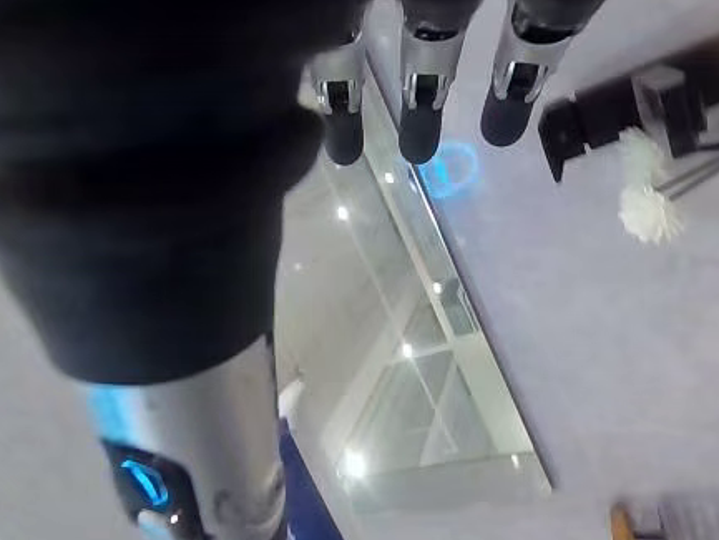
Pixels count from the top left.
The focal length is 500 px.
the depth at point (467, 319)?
Depth: 589 millimeters.

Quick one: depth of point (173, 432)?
61 millimeters or so.

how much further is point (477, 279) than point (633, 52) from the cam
Point (477, 279) is 117 millimeters farther back.

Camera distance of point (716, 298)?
512 millimeters from the camera.

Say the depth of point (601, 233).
I'd say 515 millimeters.

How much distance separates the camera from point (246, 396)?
Close to 64 millimeters.

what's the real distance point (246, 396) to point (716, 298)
580 millimeters or so.

